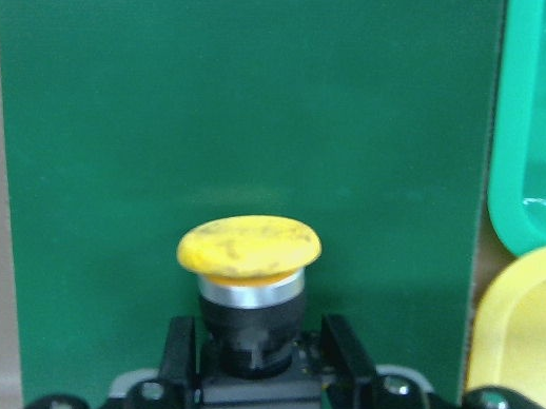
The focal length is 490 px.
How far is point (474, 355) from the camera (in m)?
0.214
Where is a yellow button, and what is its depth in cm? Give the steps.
Position in the image: (242, 248)
Edge pixels: (178, 249), (320, 249)
Size in pixels = 320 - 178 = 142 px
True size ≈ 4.1 cm
Distance from the camera = focal length * true size / size in pixels = 490 * 4.1 / 142 = 14.1 cm
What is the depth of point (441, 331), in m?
0.164
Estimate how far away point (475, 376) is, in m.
0.216
